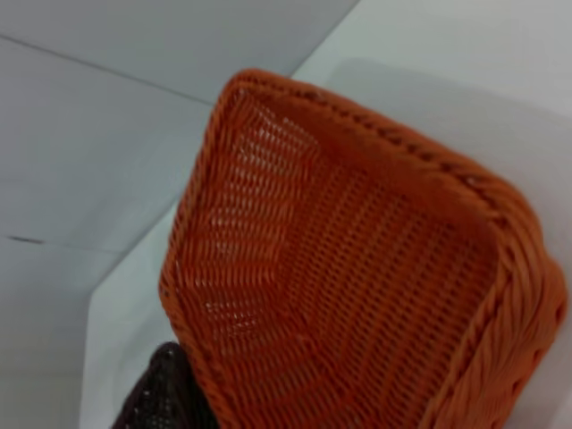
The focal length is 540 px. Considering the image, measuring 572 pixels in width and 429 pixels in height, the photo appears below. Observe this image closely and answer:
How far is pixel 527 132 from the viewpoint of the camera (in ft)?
0.969

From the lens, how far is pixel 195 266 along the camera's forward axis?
42.6 centimetres

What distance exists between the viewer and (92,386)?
0.820 m

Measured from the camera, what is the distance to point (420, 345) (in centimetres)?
31.4

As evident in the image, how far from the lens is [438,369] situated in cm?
30.2

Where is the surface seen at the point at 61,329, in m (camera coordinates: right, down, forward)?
(-0.446, 0.220, 1.056)

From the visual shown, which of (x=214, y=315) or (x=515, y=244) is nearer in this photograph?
(x=515, y=244)

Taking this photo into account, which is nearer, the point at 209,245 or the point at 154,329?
the point at 209,245

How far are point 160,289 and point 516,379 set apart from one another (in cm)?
26.8

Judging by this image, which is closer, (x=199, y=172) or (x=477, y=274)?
(x=477, y=274)

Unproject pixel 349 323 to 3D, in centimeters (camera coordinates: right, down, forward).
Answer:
(3.9, 7.3, 36.7)

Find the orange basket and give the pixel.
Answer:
(357,268)

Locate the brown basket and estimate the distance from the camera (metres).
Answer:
(165, 393), 0.385 metres

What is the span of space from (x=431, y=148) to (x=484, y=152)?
0.292ft

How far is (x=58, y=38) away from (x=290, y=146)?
22.8cm

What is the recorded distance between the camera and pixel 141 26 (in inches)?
18.32

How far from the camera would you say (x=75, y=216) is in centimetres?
70.1

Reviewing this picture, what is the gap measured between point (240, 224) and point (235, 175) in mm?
41

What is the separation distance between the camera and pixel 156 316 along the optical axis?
26.05 inches
